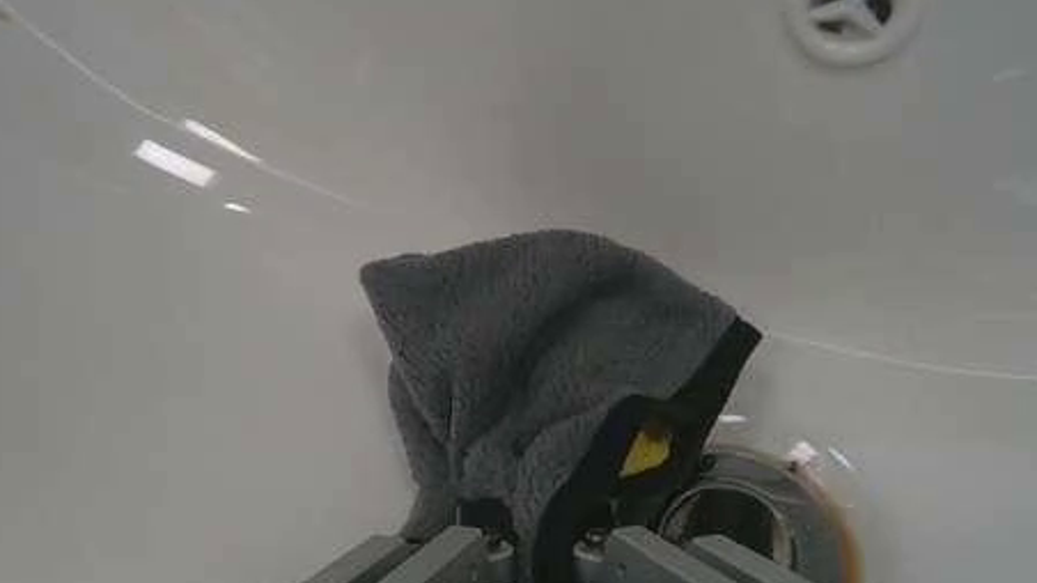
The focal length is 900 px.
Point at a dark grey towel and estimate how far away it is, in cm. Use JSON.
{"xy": [521, 338], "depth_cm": 20.5}
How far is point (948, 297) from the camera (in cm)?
22.7
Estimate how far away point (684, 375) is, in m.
0.21
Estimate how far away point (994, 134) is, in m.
0.20
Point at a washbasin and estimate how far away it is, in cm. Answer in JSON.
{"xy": [147, 42], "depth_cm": 26.9}
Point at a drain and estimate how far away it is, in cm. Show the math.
Position in the image: (852, 1)
Endpoints: (790, 4), (918, 4)
Size in pixels = 918 - 790 = 128 px
Physical size ≈ 2.7 cm
Distance from the camera = focal length · physical size / size in pixels = 900 · 2.7 / 128 = 19.0 cm
